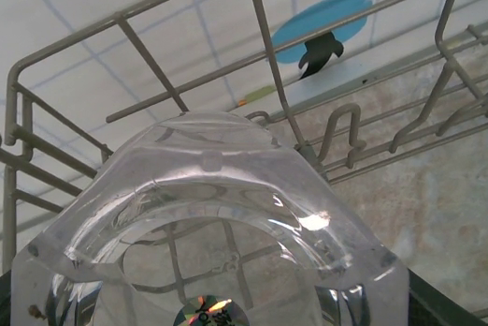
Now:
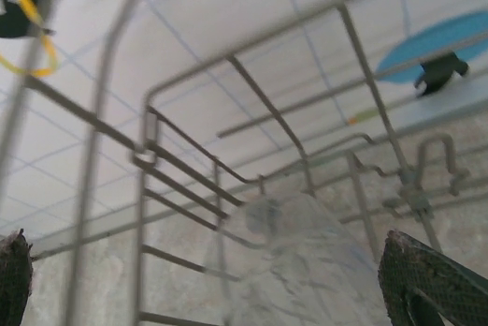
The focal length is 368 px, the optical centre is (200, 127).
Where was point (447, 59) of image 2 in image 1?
[326, 40]
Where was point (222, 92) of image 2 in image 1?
[104, 72]
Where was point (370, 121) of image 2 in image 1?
[259, 102]
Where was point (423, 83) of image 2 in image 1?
[306, 63]
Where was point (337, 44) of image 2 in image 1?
[228, 19]
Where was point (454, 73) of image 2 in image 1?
[332, 54]
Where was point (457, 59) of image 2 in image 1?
[335, 40]
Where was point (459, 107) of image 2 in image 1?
[337, 85]
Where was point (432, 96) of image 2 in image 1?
[312, 77]
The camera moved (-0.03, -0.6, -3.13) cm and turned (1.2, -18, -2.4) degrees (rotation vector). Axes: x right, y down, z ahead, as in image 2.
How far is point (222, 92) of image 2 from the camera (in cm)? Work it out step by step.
In image 1: (104, 72)
Lens distortion: small
Corrected for the turn = (104, 72) rotated by (-1.2, 18, 2.4) degrees = (224, 80)
Parallax in y = 80 − 92 = -12 px
Pixels from centre = 80 − 127 = -47 px
Depth = (focal length × move down − pixels from centre × move ahead) ÷ parallax = (368 × (-0.6) − (-47) × (-3.13)) ÷ (-12) = (-220.8 − 147.11) ÷ (-12) = -367.91 ÷ (-12) = 30.7 cm
